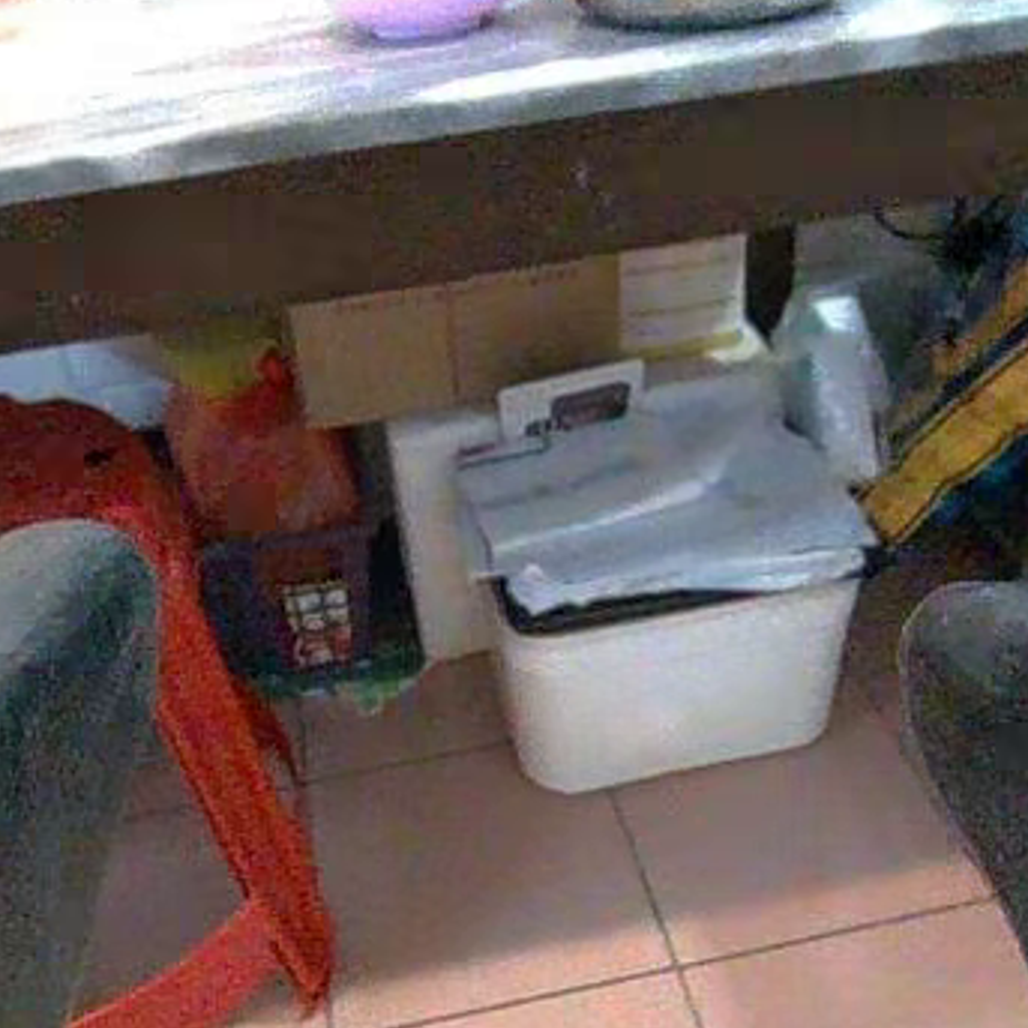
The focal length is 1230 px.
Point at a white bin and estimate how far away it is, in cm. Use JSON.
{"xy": [624, 702], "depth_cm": 106.1}
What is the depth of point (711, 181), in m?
0.58
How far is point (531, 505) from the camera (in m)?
1.05
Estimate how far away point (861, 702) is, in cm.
119.7
